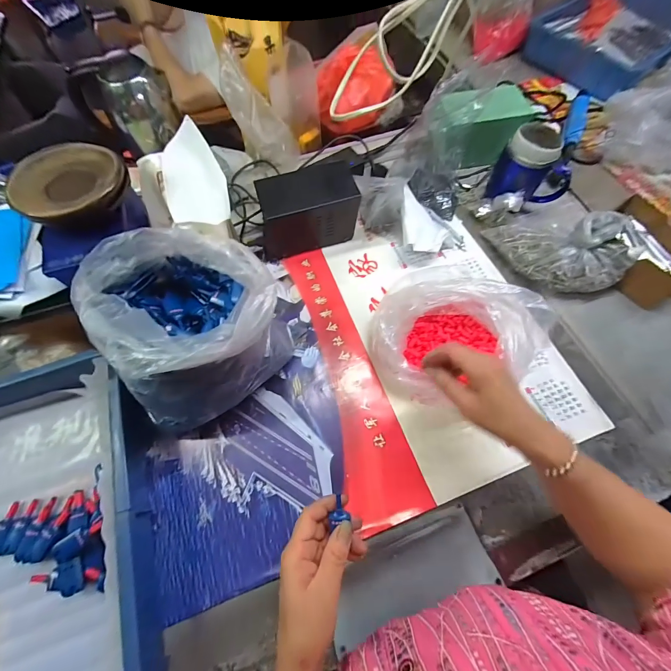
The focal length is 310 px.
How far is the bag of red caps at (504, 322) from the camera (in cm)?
44.3
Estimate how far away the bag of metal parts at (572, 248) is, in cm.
51.7
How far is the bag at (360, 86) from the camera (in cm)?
63.4
